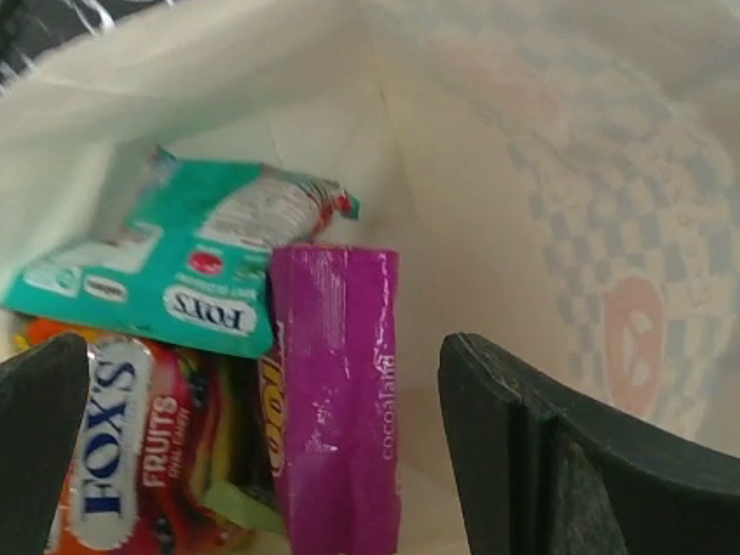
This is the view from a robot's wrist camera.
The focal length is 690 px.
[request] which direction does the teal packet at pixel (187, 260) need to go to line up with the gripper, right or left as seen in the picture? Return JSON.
[reply] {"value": "right"}
[request] In the camera view, which horizontal direction from the purple packet at pixel (335, 391) is the gripper in? Return JSON.
[reply] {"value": "left"}
[request] which way does the purple packet at pixel (335, 391) move in the image to get to the teal packet at pixel (187, 260), up or down? Return JSON.
[reply] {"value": "up"}
